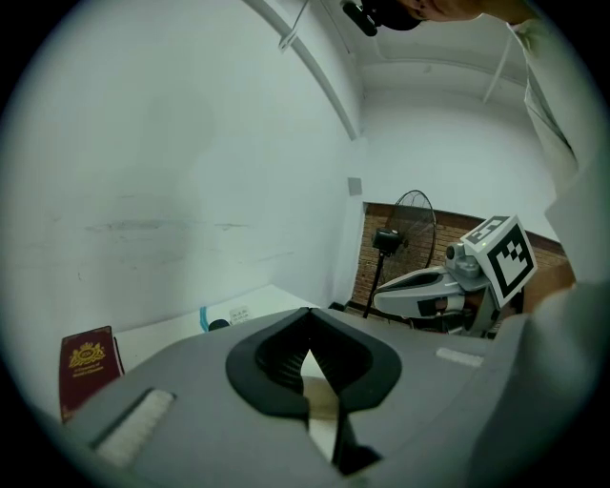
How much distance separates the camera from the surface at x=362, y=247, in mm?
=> Maybe 1715 millimeters.
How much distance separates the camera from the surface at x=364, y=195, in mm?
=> Maybe 1499 millimeters.
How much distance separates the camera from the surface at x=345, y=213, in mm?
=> Maybe 1536 millimeters.
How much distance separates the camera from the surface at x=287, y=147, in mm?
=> Maybe 617 millimeters.
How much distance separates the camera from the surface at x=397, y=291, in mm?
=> Maybe 144 millimeters.
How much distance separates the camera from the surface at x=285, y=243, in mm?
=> Maybe 746 millimeters.
